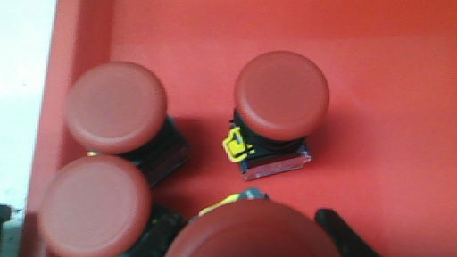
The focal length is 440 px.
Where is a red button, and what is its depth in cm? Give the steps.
Position in the image: (280, 91)
Edges: (235, 96), (328, 96)
Size in the image = 328 - 235 = 93 px
Actual size ~ 3.7 cm
Depth = focal length * actual size / size in the image = 440 * 3.7 / 93 = 17.5 cm
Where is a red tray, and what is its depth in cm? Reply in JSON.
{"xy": [419, 37], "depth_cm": 27.5}
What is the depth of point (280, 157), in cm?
21.2
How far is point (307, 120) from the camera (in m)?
0.171
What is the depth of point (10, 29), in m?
0.271
